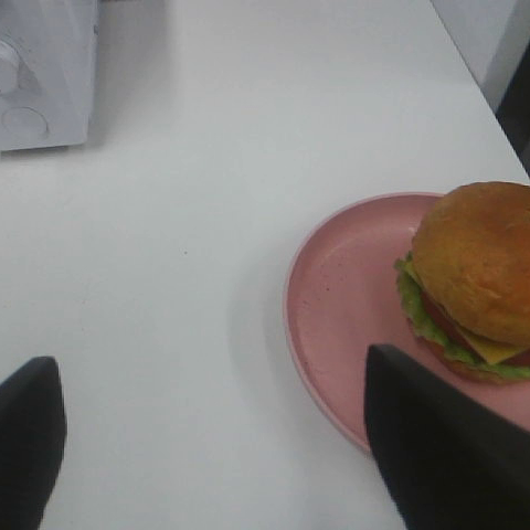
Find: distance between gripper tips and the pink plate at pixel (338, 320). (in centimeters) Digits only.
27.9
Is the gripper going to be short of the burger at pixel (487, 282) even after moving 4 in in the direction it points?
yes
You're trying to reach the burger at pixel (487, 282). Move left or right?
right
